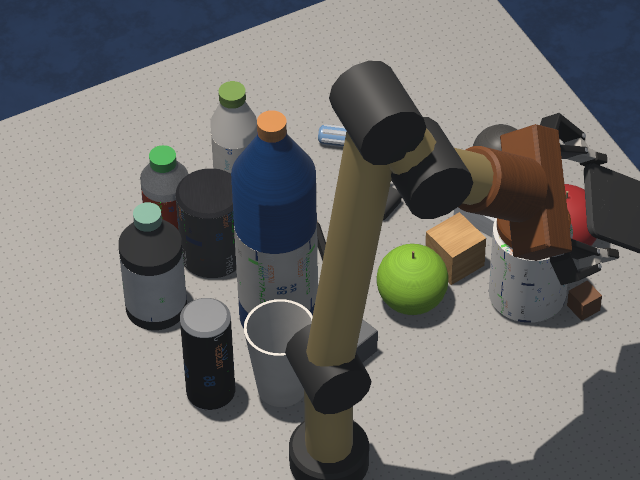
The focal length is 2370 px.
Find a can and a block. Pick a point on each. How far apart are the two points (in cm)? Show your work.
Can: at (208, 353), depth: about 246.1 cm
Block: at (584, 300), depth: about 260.1 cm
Offset in the image plane: about 41.0 cm
Depth offset = 260.1 - 246.1 = 14.0 cm
Distance = sqrt(offset in the image plane^2 + depth offset^2) = sqrt(41.0^2 + 14.0^2) = 43.3 cm
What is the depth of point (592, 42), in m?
3.783
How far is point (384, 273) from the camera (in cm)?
258.7
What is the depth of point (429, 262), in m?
2.582
